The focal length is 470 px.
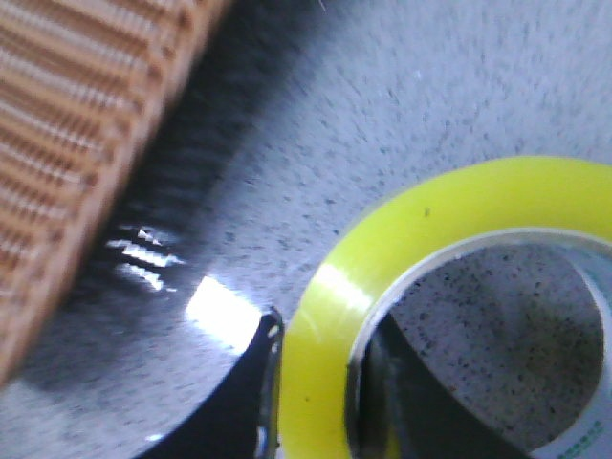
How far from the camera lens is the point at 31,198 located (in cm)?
21.8

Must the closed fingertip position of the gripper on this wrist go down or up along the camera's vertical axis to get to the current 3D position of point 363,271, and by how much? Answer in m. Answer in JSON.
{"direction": "up", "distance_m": 0.021}

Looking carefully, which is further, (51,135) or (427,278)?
(51,135)

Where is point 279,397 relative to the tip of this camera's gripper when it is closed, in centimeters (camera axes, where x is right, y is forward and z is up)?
(-0.6, -2.8, -0.2)

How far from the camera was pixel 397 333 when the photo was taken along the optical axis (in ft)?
0.30

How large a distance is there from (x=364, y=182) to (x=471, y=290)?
6.4cm

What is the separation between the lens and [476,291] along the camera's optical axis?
0.20 metres

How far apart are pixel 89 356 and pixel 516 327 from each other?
18.8 centimetres

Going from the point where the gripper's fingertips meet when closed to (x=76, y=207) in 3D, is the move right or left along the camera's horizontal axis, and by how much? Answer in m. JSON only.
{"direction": "left", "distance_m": 0.078}

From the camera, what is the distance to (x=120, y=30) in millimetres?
224

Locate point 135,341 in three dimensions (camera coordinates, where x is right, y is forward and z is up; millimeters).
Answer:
(-80, 215, -56)

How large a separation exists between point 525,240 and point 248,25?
0.18 m

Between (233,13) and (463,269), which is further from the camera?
(233,13)

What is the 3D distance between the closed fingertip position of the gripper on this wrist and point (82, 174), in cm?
9.8

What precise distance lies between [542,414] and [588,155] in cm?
10.6

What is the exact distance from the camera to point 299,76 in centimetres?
22.1

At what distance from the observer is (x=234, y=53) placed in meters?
0.23

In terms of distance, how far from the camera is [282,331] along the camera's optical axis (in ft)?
0.33

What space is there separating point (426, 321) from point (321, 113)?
10.4cm

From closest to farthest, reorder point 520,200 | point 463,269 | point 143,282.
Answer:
point 520,200, point 463,269, point 143,282

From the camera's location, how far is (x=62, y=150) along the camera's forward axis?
8.62 inches

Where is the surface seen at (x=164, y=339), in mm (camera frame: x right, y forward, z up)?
(-66, 213, -55)

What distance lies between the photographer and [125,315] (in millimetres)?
218

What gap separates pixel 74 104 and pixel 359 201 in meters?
0.14

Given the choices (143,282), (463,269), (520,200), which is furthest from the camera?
(143,282)

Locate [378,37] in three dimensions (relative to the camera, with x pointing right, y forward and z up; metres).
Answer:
(0.032, 0.218, 0.084)

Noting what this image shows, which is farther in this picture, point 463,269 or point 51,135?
point 51,135
